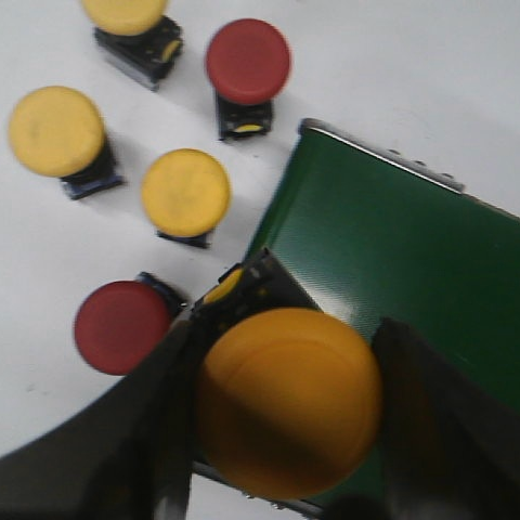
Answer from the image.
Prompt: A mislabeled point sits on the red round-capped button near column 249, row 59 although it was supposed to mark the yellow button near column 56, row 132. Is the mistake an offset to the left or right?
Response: right

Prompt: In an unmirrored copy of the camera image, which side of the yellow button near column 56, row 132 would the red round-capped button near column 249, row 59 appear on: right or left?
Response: right

